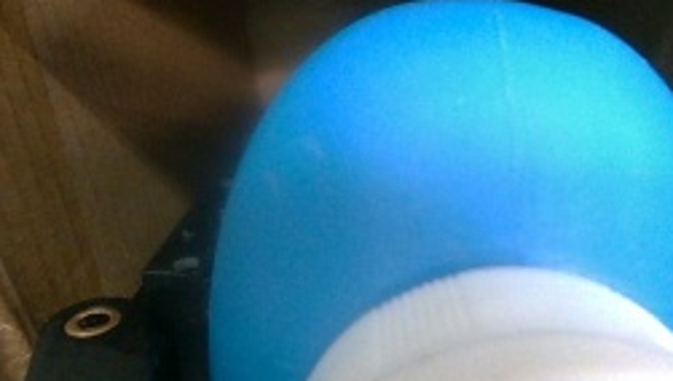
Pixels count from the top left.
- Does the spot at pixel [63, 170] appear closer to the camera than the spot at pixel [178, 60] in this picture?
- yes
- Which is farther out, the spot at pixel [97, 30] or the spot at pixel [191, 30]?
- the spot at pixel [191, 30]
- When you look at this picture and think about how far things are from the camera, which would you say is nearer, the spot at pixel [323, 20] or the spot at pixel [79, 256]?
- the spot at pixel [79, 256]
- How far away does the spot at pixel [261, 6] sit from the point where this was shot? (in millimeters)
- 205 mm
